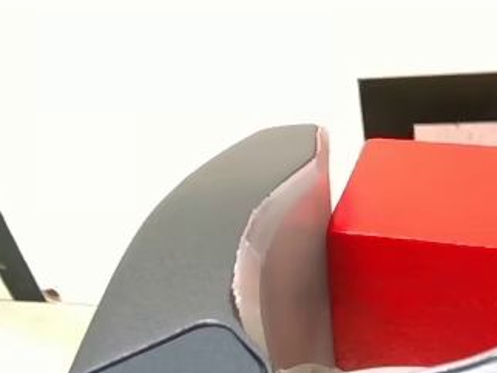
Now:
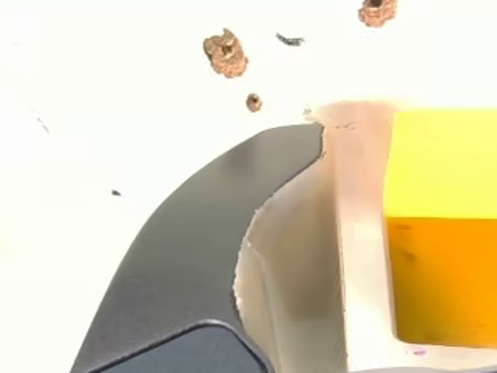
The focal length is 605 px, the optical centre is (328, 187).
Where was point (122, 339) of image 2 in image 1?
on the gripper
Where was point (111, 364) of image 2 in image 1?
on the gripper
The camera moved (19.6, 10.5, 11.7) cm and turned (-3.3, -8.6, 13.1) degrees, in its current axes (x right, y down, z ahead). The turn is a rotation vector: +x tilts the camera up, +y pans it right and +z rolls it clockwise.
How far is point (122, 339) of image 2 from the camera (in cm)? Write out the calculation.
Same point in image 1: it moves with the camera, so can't triangulate
Estimated depth ≈ 7.5 cm
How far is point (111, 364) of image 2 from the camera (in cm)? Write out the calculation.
Same point in image 1: it moves with the camera, so can't triangulate
Estimated depth ≈ 7.2 cm
